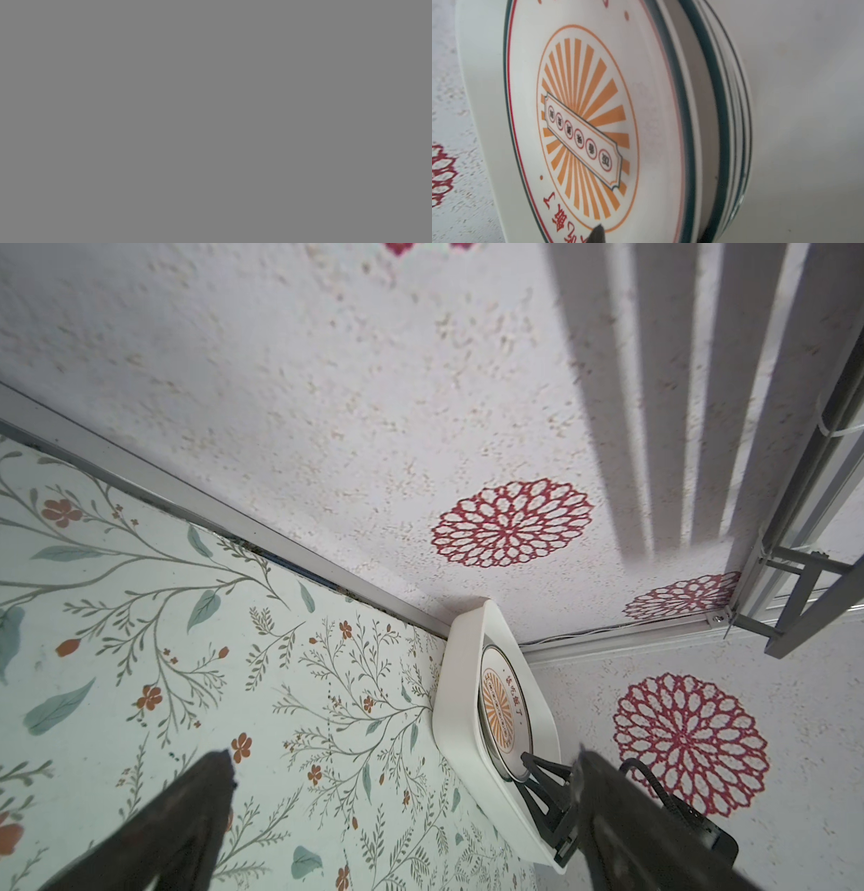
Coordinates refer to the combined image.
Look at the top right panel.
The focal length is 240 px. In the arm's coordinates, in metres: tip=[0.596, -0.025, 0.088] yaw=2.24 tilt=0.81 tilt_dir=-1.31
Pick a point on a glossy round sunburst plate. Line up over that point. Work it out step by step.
Glossy round sunburst plate: at (589, 121)
Going straight down, the gripper lands at: (646, 236)
Error right in the picture ≈ -0.045 m
Error up in the picture ≈ 0.038 m
Picture right, in the arm's axes = (cos(yaw), sin(yaw)) = (cos(2.24), sin(2.24)) = (-0.620, 0.784)
Picture up, in the arm's axes = (-sin(yaw), cos(yaw)) = (-0.784, -0.620)
Move = error right × picture right + error up × picture up = -0.045 × (-0.620, 0.784) + 0.038 × (-0.784, -0.620) = (-0.002, -0.059) m
Goal = tip + move = (0.596, -0.025) + (-0.002, -0.059) = (0.594, -0.084) m
Length of the move = √((-0.002)² + (-0.059)²) = 0.059 m
Lined up before moving (within 0.02 m)? 0.059 ≥ 0.02, so no
